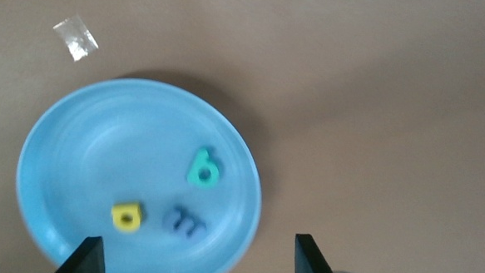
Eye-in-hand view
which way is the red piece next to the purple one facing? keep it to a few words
it's yellow, not red
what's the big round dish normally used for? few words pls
serving or holding food
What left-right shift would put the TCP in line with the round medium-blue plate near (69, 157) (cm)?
Left by 12cm
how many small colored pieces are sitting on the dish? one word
three
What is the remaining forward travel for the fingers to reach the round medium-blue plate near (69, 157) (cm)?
Approx. 11cm
